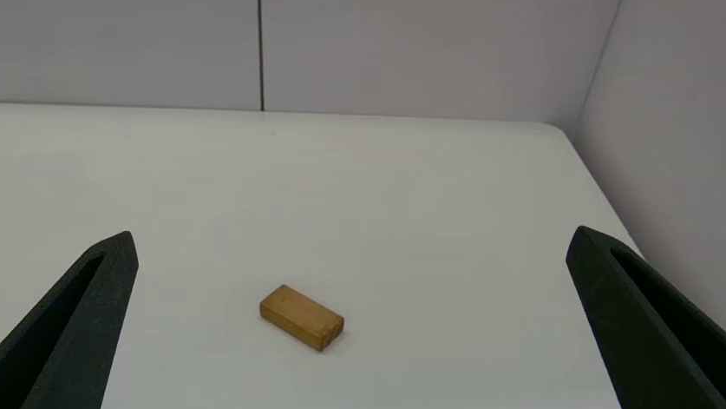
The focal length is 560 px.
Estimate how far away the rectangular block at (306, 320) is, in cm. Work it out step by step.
Real span ≈ 6.4 cm
Endpoints: (266, 297), (336, 337)
Span in the image = √((336 − 266)² + (337 − 297)²) = 81 px
Distance = focal length × real span / span in the image = 560 × 6.4 / 81 = 44.2 cm
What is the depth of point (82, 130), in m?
0.684
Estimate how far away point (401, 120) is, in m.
0.715
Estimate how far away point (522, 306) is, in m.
0.457
